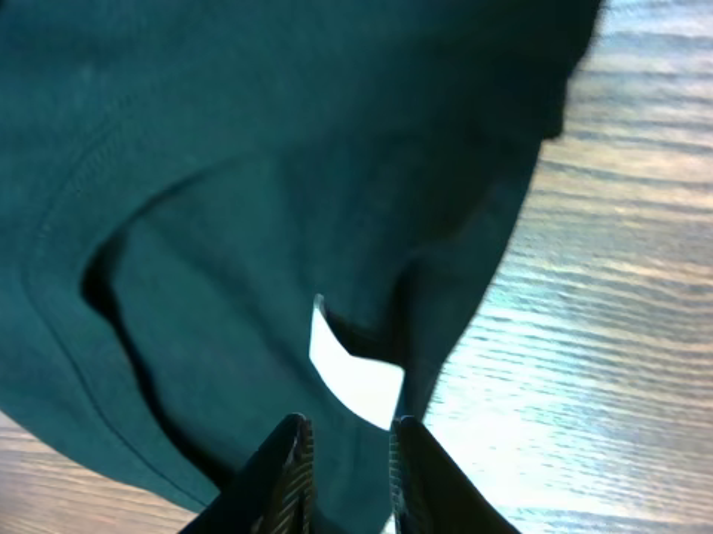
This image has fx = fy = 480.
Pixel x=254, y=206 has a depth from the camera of 0.18 metres.
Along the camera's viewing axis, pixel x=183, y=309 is 0.20 metres out.
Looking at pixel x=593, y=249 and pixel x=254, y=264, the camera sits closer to pixel x=593, y=249.
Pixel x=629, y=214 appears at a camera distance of 0.14 metres.
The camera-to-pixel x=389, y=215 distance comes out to 0.16 metres.
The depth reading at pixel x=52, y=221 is 0.21 metres.
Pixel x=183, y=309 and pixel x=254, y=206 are 0.06 metres apart.
